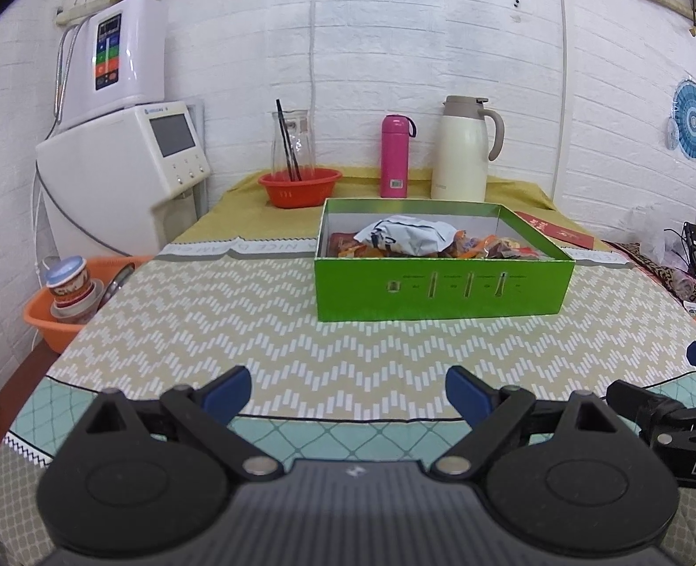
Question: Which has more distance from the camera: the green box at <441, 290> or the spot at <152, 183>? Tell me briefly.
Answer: The farther one is the spot at <152, 183>.

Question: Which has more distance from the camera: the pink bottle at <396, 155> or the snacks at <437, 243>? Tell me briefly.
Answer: The farther one is the pink bottle.

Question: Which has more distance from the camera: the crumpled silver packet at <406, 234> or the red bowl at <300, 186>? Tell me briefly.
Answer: The farther one is the red bowl.

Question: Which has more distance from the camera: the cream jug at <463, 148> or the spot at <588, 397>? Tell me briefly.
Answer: The farther one is the cream jug at <463, 148>.

